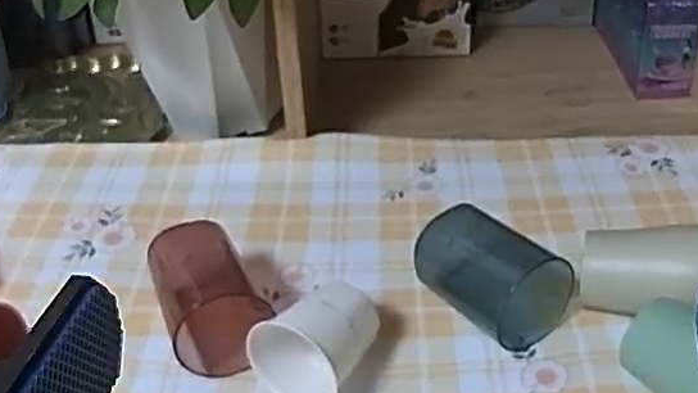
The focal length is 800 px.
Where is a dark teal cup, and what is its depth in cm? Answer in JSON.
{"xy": [495, 279], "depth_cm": 47.8}
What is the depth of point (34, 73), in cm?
89.7
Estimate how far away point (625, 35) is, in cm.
85.1
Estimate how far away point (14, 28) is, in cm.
88.2
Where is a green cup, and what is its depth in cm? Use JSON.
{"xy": [672, 369], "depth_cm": 42.9}
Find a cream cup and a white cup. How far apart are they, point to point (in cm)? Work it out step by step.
Cream cup: at (656, 266), depth ≈ 48.8 cm
White cup: at (316, 343), depth ≈ 43.2 cm
Difference in the image plane ≈ 21.6 cm
Depth difference = 48.8 - 43.2 = 5.6 cm
Total distance = √(difference in the image plane² + depth difference²) = √(21.6² + 5.6²) = 22.3 cm
